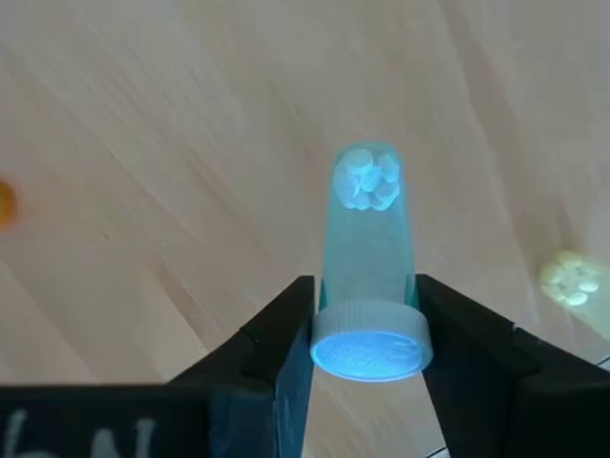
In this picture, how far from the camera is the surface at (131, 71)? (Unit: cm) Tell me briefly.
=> Close to 15.2 cm.
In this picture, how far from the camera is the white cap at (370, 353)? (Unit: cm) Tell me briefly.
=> Close to 8.5 cm.
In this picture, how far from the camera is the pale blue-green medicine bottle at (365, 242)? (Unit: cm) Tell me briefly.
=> Close to 10.0 cm.
